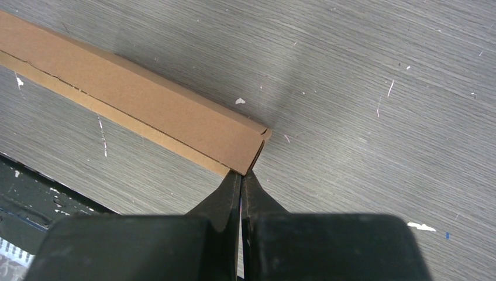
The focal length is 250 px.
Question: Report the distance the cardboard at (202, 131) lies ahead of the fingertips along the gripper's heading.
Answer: Approximately 1.4 centimeters.

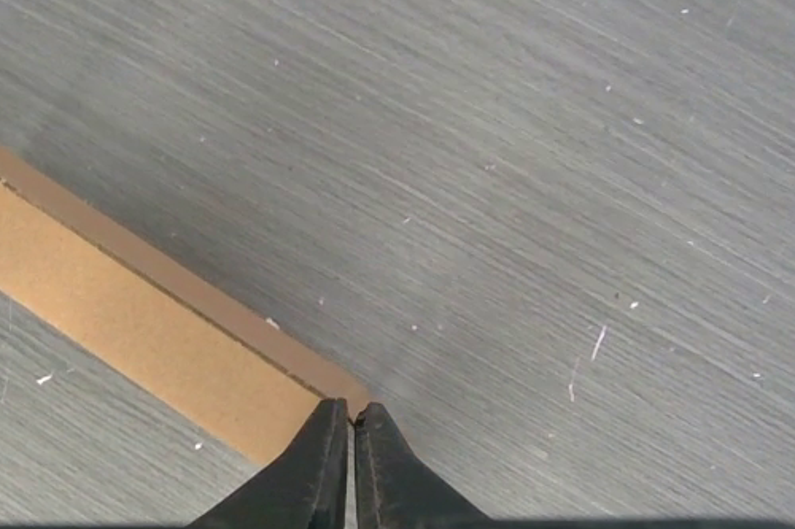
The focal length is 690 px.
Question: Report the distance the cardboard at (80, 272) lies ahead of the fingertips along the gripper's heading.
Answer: Approximately 5.0 centimeters.

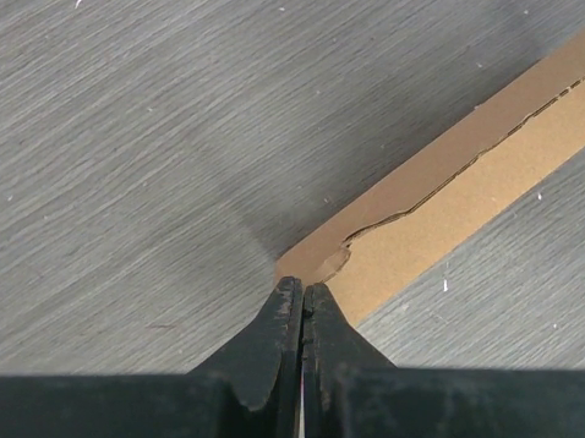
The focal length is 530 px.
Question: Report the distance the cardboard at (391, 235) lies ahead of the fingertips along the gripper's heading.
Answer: Approximately 2.4 centimeters.

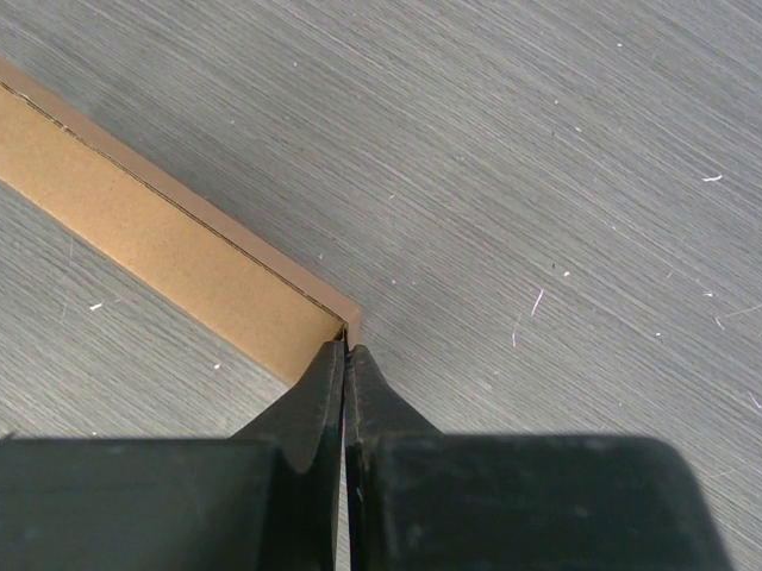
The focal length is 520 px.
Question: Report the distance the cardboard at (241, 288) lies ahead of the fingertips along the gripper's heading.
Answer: Approximately 2.4 centimeters.

